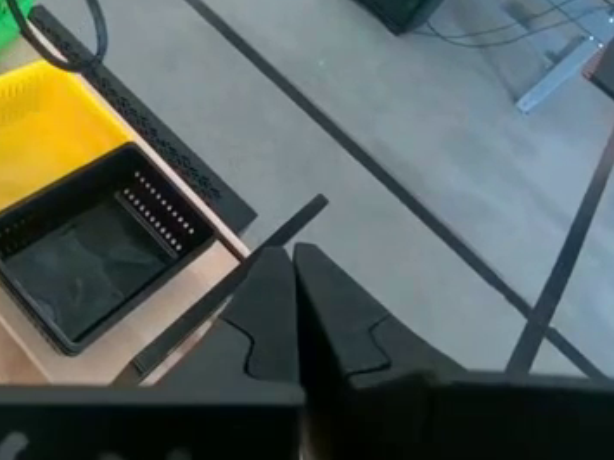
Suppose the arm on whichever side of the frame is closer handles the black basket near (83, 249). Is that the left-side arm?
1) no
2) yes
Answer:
2
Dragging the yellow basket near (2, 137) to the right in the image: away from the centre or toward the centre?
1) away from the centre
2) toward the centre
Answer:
2
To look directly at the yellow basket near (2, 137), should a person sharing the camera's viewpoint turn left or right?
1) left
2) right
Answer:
1
